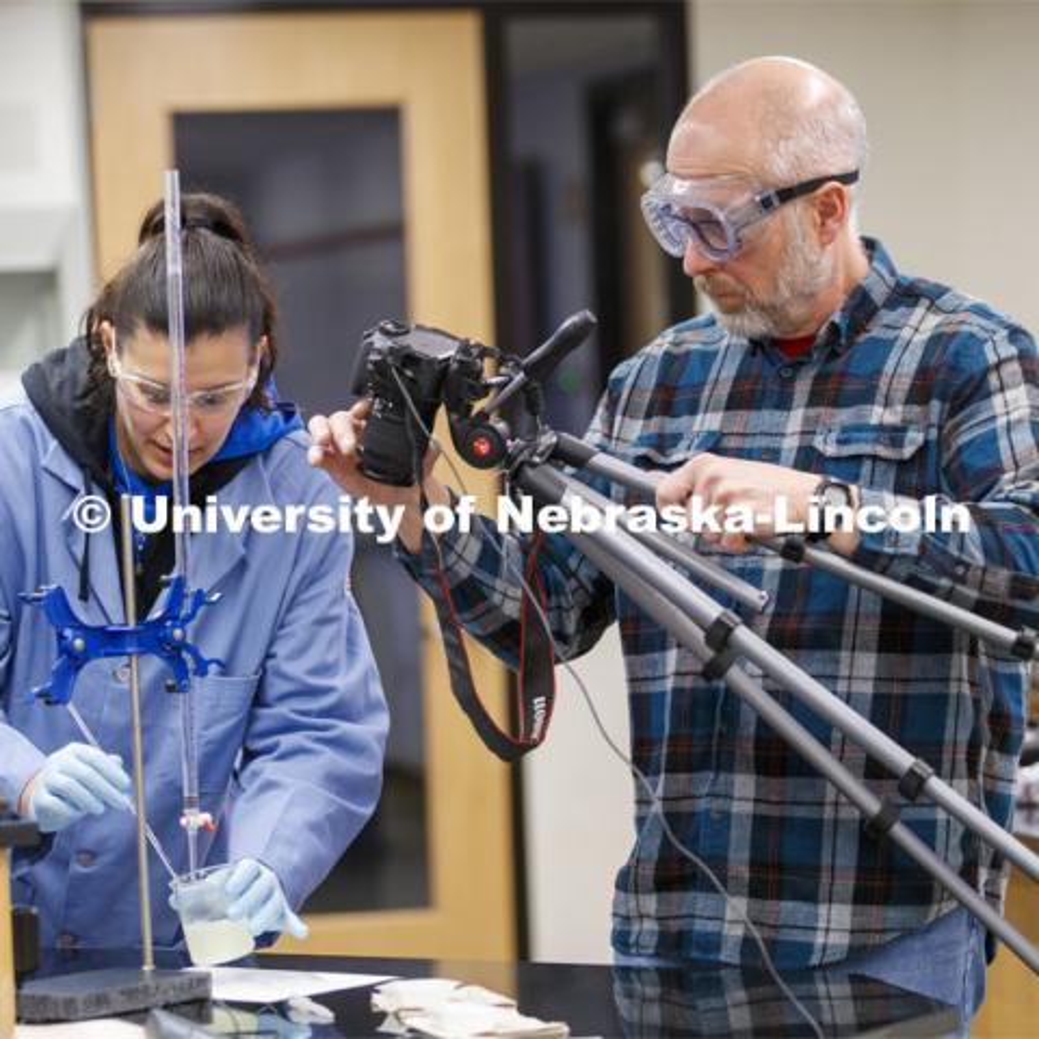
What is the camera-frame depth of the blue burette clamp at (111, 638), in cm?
246.1
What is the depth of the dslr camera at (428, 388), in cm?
246.6
